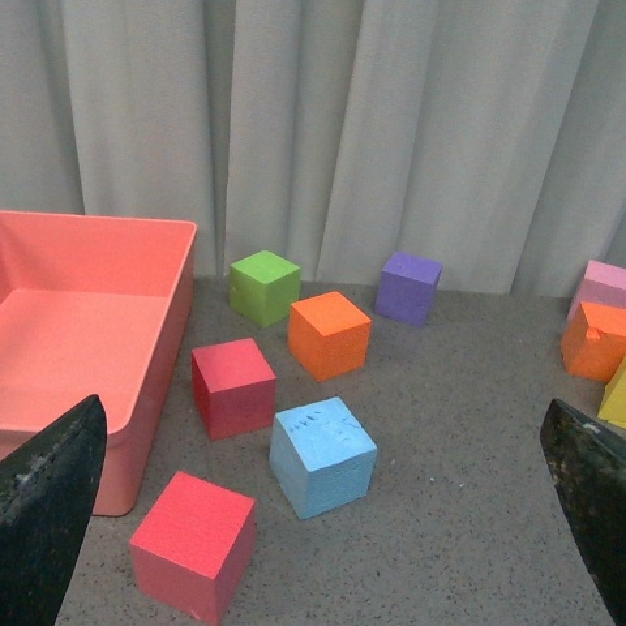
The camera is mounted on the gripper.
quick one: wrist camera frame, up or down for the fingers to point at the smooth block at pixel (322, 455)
down
